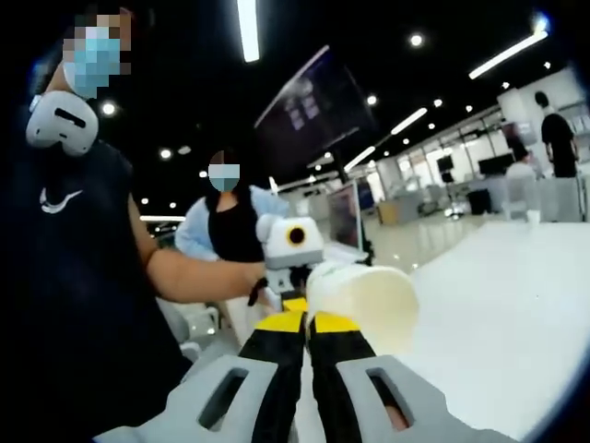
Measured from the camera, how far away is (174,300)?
0.32 metres

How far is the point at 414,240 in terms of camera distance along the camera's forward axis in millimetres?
3612

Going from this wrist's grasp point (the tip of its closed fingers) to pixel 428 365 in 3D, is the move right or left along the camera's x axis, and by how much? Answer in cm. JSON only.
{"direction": "right", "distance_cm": 22.3}

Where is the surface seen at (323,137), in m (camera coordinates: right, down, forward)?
(0.059, -0.288, 0.603)

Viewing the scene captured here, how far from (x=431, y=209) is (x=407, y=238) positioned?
1.95 metres

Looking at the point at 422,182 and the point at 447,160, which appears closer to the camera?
the point at 447,160

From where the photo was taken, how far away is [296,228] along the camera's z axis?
9.95 inches

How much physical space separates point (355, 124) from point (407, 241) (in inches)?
151.86

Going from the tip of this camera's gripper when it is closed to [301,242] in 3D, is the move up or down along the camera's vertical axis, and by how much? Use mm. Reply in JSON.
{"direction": "up", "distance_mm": 31}

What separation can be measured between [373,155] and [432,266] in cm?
612.7

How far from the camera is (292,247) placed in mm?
251

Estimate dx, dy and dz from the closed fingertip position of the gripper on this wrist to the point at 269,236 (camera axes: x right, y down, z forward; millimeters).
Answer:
(-59, -38, 132)

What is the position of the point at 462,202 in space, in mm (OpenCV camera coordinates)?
(4092, -552, 3866)

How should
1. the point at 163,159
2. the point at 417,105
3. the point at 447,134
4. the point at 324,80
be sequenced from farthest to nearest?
the point at 447,134, the point at 417,105, the point at 163,159, the point at 324,80

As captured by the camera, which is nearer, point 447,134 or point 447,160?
point 447,160

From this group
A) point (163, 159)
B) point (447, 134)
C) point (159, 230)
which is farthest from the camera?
point (159, 230)

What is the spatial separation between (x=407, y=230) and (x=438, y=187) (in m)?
1.88

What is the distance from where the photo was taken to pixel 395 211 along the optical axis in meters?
5.01

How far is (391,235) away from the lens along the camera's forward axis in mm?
4572

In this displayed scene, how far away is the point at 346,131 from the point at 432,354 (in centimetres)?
61.7

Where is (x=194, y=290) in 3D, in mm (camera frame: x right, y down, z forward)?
(-216, 130, 323)

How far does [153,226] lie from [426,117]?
8.90 meters

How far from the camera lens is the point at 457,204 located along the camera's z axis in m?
4.08

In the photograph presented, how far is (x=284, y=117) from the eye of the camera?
722 millimetres

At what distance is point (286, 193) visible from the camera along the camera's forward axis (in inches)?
278.19

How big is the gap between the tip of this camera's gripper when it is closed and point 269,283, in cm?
11.5

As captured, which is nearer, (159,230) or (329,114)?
(329,114)
